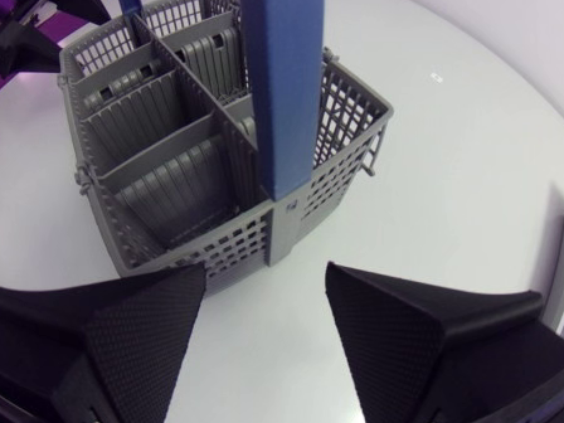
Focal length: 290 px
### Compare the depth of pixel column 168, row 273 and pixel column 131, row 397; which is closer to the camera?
Pixel column 131, row 397.

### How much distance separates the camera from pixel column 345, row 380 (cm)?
Approximately 18.5 centimeters.

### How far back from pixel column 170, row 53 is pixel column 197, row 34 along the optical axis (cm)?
Approximately 3.9 centimeters.

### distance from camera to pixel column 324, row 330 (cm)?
Approximately 20.1 centimeters.

